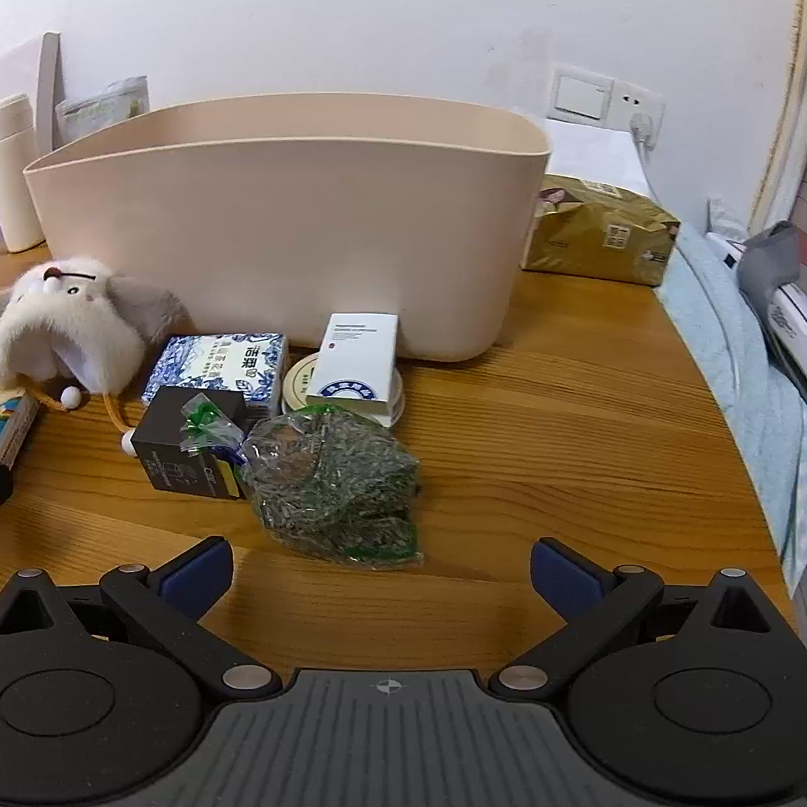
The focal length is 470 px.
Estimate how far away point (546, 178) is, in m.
0.31
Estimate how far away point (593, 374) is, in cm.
25.2
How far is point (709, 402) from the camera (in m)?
0.24
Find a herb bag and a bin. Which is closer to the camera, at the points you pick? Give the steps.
Herb bag: pixel (333, 488), depth ≈ 15.1 cm
Bin: pixel (292, 244), depth ≈ 18.7 cm
Depths: 15.1 < 18.7
Closer to the camera: herb bag
